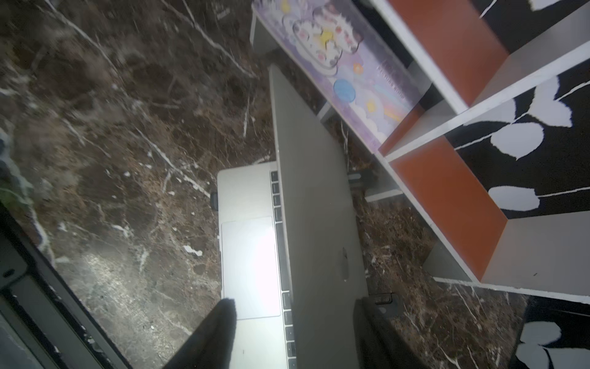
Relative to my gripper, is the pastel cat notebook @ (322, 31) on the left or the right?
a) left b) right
b
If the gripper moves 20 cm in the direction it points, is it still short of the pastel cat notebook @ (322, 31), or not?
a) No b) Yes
b
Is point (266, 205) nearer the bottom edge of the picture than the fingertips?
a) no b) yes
a
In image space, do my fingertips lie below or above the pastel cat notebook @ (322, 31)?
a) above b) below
b
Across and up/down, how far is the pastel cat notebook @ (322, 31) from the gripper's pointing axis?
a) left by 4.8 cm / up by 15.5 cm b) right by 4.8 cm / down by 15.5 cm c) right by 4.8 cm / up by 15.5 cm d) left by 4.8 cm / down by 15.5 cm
c
